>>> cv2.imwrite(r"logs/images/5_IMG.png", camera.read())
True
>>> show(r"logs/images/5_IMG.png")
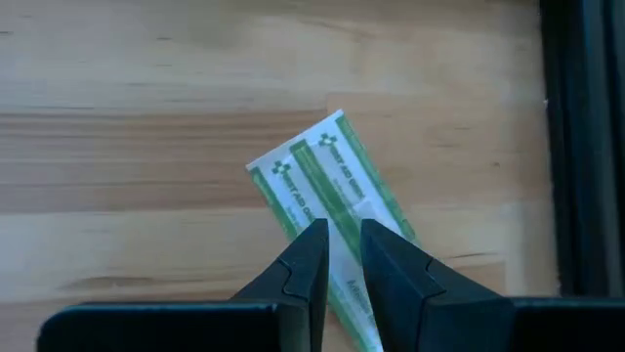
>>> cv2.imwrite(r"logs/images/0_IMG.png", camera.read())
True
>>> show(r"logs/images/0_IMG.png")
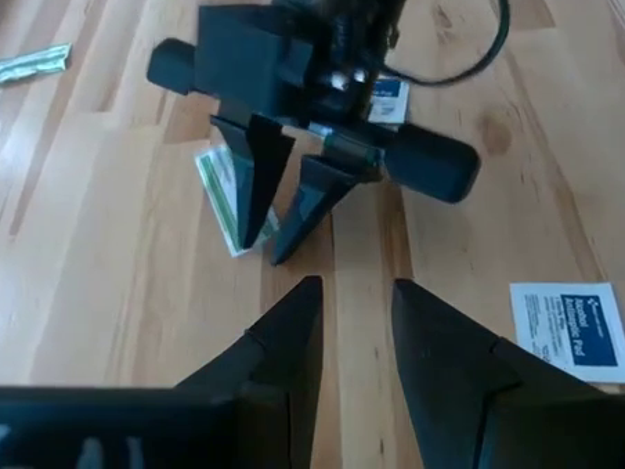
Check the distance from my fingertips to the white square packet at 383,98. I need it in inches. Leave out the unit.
9.7
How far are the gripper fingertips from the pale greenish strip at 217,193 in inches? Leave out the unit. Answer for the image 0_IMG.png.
8.6
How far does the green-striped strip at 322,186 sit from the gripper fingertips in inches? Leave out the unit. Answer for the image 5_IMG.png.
0.9
